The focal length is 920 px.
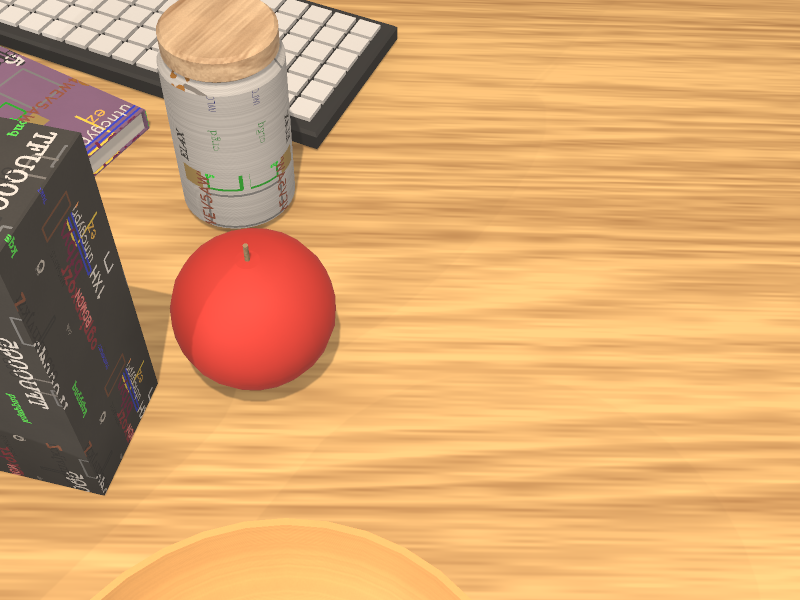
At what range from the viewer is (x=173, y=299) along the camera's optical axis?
0.45 m

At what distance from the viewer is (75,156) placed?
0.34 meters

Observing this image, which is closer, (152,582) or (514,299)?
(152,582)

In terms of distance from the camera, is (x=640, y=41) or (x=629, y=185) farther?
(x=640, y=41)

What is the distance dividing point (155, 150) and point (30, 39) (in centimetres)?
13.5

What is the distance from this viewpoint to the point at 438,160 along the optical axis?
59.3cm

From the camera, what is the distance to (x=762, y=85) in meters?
0.65

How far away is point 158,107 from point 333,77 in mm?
119

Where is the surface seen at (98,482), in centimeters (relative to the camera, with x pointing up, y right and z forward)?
(-8.5, -14.0, 42.8)

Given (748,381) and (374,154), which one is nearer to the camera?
(748,381)

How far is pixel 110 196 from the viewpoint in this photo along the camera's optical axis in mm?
562

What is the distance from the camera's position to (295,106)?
0.59m

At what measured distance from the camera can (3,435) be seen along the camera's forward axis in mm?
412

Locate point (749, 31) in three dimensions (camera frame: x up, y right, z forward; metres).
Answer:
(0.203, 0.264, 0.693)

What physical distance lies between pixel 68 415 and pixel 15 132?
11.8 cm

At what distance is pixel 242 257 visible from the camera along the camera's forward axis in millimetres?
436

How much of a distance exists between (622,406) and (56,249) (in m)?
0.29

